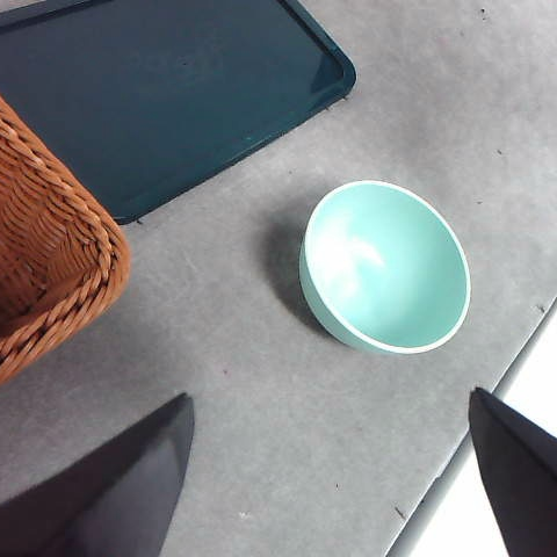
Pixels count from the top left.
> How far ahead along the tool axis is the basket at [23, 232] from the TCP, in cm? Round it. Tell me briefly.
The basket is 17cm ahead.
> How far ahead along the tool axis is the bowl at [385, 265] from the TCP, in cm? Round it. Tell me briefly.
The bowl is 28cm ahead.
> Relative to the hand, does the bowl fall on the left or right? Tell me briefly.
It's right for the bowl.
> The basket sits on which side of the fingers, left or right? Tell me briefly.
Left for the basket.
